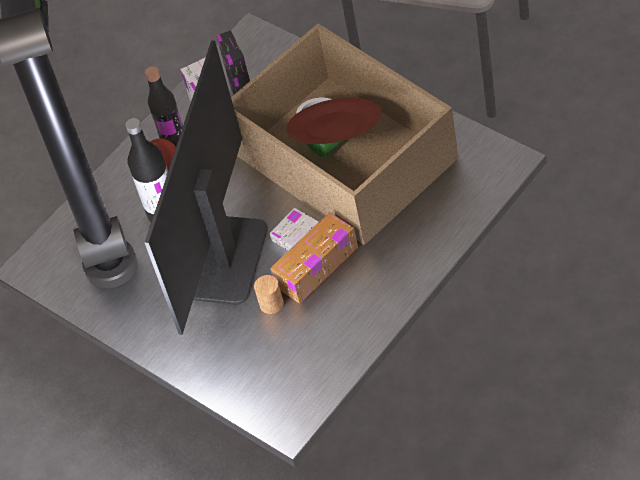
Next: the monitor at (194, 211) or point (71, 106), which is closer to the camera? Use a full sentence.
Between point (71, 106) and the monitor at (194, 211), the nearer to the camera turns out to be the monitor at (194, 211).
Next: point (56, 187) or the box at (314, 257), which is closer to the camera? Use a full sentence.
Between the box at (314, 257) and point (56, 187), the nearer to the camera turns out to be the box at (314, 257).
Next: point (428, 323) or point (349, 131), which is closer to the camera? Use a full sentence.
Between point (349, 131) and point (428, 323), the nearer to the camera turns out to be point (349, 131).
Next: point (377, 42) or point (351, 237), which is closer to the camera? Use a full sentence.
Between point (351, 237) and point (377, 42), the nearer to the camera turns out to be point (351, 237).
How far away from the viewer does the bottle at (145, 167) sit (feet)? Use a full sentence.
In camera coordinates, the bottle at (145, 167) has a depth of 12.6 ft.
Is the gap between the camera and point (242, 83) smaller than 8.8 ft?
no
